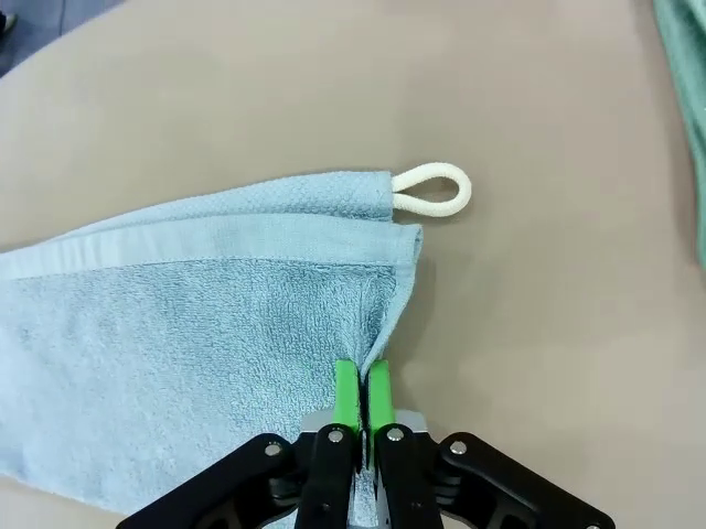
What's the camera depth reading for the point at (392, 459)? Use m. 0.089 metres.
What's the camera depth reading for the point at (106, 116)? Use m. 0.170 metres.
What's the camera depth reading for the point at (216, 482)? Use m. 0.083 metres.
What's the camera depth reading for the point at (485, 148)? Use m. 0.150 metres.
